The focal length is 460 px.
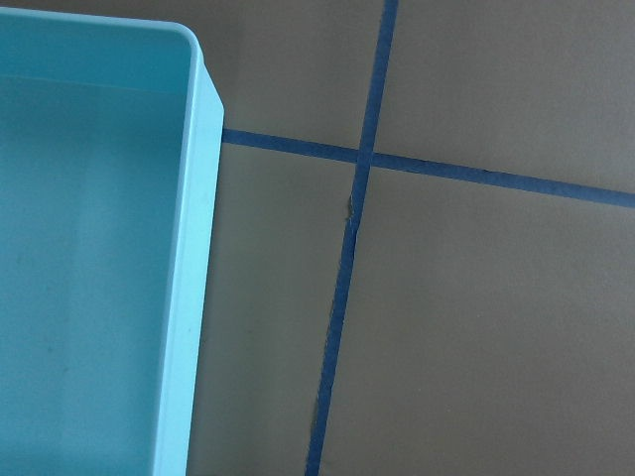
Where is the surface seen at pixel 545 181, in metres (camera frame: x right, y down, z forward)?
(0.164, -0.040, 0.333)

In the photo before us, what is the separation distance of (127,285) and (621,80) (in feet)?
1.273

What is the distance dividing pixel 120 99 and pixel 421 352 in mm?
287

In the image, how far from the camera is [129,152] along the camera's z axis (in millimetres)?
333

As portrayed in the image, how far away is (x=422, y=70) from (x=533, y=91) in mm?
82

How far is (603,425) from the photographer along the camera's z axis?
1.106 ft

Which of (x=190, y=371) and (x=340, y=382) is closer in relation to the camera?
(x=190, y=371)

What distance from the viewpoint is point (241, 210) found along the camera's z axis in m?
0.336

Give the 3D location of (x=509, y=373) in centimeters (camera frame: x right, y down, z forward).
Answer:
(14.0, 10.1, 33.7)

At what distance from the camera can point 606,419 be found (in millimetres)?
337

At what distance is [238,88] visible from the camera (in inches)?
13.12

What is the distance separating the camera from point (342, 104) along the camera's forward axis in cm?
33.3

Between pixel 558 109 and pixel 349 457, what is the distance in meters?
0.297

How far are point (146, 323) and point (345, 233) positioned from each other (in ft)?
0.526

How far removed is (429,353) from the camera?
1.106 ft

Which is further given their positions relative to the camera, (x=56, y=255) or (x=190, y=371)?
(x=56, y=255)

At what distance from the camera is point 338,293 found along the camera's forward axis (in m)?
0.337

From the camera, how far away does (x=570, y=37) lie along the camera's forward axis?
329 mm

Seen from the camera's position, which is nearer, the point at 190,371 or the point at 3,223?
the point at 190,371

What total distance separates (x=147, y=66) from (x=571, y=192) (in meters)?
0.306

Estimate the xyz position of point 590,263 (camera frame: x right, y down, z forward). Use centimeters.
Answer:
(19.8, 2.0, 33.4)
